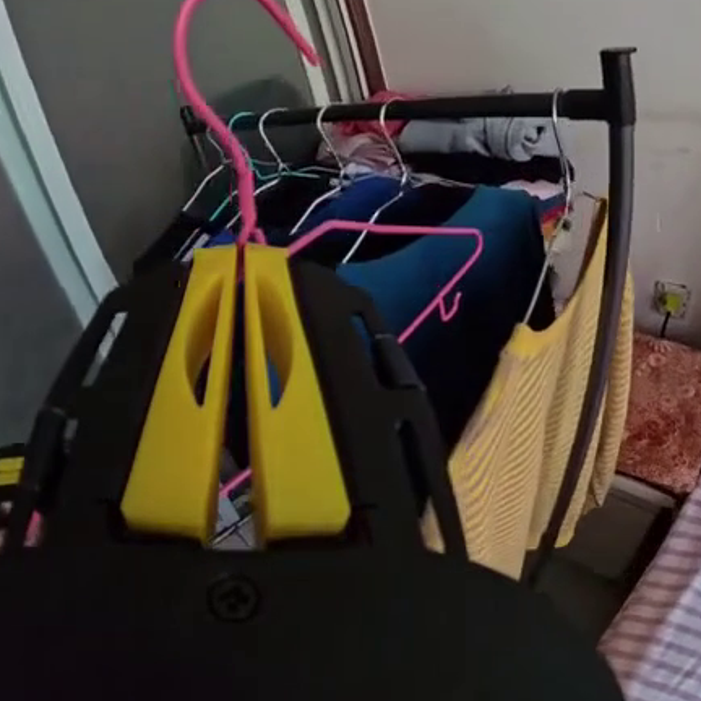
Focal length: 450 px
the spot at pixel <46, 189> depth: 913 mm
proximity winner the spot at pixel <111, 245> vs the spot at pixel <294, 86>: the spot at pixel <111, 245>
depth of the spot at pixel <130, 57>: 935 mm
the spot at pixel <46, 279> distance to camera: 1007 mm
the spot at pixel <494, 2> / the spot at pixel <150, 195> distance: 1173 mm
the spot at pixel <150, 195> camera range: 1149 mm
